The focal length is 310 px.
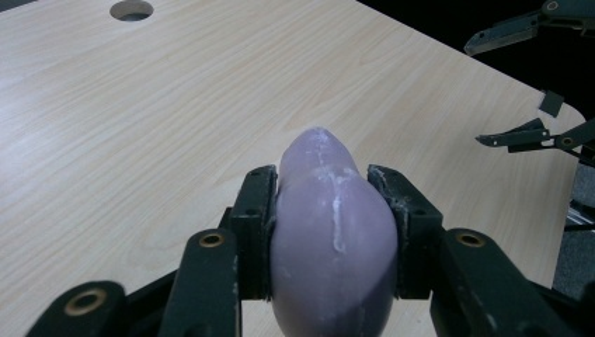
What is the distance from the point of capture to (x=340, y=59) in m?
0.379

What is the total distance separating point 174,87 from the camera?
315 millimetres

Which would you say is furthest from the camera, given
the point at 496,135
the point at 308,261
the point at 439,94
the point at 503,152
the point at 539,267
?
the point at 439,94

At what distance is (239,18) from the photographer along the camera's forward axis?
0.401 metres

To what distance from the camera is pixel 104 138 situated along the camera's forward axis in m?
0.268

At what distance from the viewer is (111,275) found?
0.676 ft

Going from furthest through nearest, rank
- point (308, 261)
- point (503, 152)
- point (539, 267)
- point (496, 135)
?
point (503, 152) → point (539, 267) → point (496, 135) → point (308, 261)

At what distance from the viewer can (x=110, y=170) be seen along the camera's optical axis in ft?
0.825

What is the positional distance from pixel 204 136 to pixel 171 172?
4.6 centimetres

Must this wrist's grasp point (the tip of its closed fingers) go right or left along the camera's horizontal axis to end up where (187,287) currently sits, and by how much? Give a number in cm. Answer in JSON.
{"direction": "left", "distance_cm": 3.0}

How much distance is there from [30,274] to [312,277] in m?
0.229

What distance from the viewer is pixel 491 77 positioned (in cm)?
40.0

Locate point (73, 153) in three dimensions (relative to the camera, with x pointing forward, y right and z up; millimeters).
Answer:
(256, -190, 13)

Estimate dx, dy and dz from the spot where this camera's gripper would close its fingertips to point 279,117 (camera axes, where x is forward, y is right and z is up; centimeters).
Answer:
(19.7, -2.8, 6.0)

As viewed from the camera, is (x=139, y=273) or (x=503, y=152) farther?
(x=503, y=152)

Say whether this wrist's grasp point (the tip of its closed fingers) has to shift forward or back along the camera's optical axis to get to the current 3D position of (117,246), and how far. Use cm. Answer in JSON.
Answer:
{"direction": "forward", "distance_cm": 10.4}

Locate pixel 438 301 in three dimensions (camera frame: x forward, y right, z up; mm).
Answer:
(72, 34, -32)

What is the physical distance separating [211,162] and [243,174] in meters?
0.031

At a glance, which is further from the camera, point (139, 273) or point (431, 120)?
point (431, 120)

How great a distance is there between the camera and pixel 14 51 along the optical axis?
0.315m

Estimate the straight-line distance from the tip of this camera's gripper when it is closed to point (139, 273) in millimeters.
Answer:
166

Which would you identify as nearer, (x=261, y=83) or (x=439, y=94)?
(x=261, y=83)

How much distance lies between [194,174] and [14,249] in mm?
129

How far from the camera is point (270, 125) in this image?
0.302 metres

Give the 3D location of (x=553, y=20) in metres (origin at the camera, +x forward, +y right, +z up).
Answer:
(0.189, 0.160, 0.093)

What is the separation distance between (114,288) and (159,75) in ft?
1.024

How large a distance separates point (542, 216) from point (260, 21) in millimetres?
387
